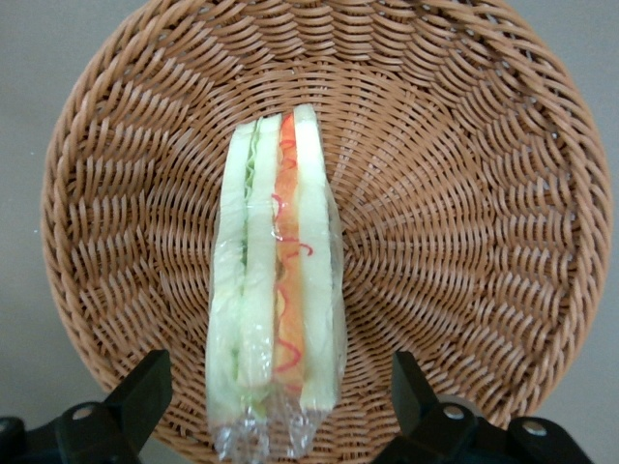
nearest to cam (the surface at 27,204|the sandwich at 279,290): the sandwich at 279,290
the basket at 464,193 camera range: 22.3 cm
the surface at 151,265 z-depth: 24.5 cm
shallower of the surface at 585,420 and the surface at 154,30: the surface at 154,30
